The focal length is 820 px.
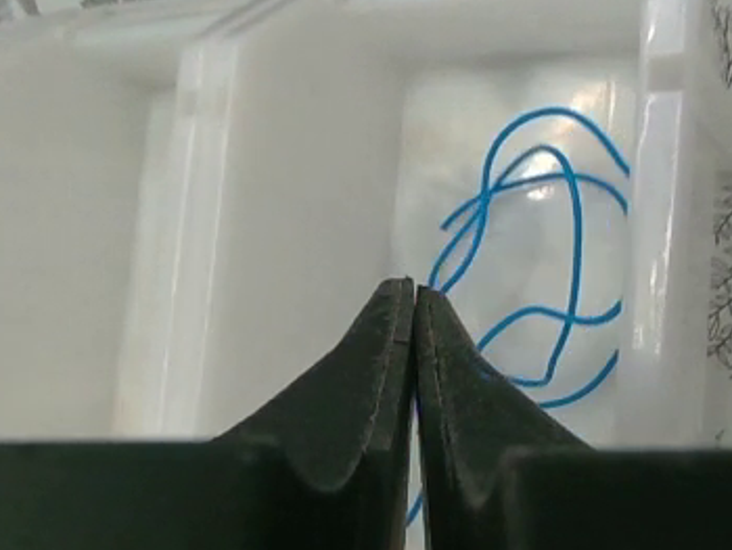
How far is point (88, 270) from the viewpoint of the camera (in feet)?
1.02

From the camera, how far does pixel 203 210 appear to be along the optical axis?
20.5 centimetres

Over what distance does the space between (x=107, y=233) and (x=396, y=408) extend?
249 mm

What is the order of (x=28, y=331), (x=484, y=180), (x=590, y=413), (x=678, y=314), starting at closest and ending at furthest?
(x=678, y=314)
(x=590, y=413)
(x=484, y=180)
(x=28, y=331)

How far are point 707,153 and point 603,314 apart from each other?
8.5 cm

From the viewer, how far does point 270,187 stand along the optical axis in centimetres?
21.0

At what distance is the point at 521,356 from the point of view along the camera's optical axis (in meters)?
0.24

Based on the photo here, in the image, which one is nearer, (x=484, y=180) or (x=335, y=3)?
(x=335, y=3)

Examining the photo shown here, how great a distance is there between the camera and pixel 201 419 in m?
0.20

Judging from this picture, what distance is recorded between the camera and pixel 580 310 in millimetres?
230

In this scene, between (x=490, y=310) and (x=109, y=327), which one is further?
(x=109, y=327)

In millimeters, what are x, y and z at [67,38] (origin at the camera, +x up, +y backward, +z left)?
(85, -294, 106)

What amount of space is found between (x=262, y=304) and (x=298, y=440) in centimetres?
13.1

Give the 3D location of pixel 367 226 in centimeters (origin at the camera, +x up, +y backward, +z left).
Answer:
(1.5, -25.1, -0.1)

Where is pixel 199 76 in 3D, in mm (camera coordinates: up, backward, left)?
(51, -210, 42)

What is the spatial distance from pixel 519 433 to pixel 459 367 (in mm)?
21

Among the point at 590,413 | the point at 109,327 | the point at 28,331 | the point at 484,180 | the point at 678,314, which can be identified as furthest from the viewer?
the point at 109,327

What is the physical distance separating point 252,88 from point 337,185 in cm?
4.2

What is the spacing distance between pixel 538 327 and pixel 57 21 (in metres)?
0.21

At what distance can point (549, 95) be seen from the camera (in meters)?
0.24

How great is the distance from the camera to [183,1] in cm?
28.0

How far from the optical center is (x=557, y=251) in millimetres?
235

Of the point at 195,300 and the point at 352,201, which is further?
the point at 352,201
